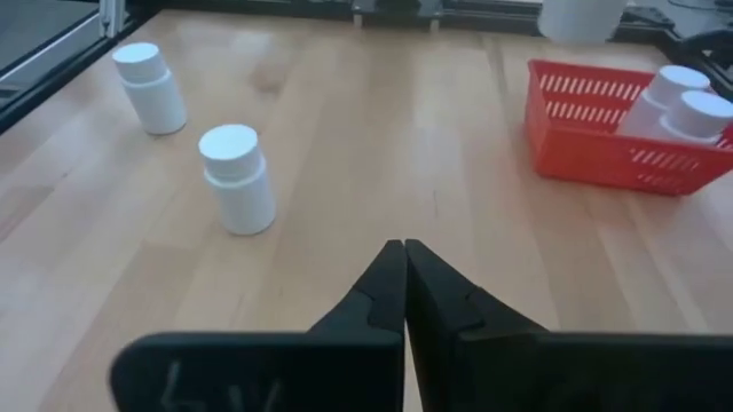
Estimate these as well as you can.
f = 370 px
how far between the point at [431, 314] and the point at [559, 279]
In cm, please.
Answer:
21.9 cm or so.
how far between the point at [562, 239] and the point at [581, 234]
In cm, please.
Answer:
1.7 cm or so.
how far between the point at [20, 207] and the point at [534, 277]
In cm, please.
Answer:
38.4 cm or so.
